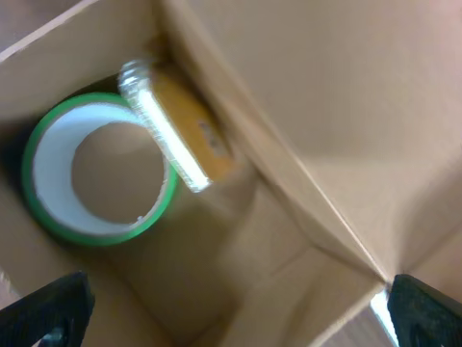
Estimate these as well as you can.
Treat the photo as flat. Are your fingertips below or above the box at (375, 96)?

below

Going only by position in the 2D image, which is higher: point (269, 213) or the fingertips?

point (269, 213)

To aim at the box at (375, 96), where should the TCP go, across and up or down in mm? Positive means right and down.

65, -42

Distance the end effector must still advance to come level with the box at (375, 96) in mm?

82

